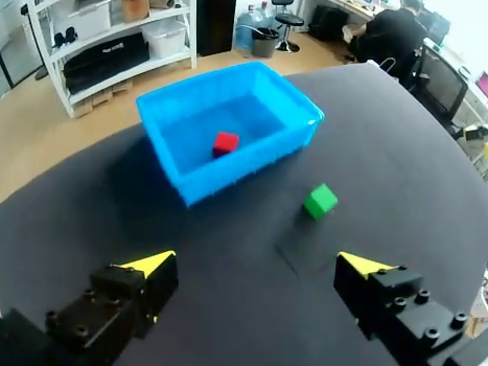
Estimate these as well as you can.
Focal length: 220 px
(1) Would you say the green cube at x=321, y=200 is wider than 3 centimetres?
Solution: Yep
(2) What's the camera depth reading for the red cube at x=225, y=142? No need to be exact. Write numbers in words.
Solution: Thirty centimetres
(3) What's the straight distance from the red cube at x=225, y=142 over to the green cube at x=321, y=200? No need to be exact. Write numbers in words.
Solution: Fifteen centimetres
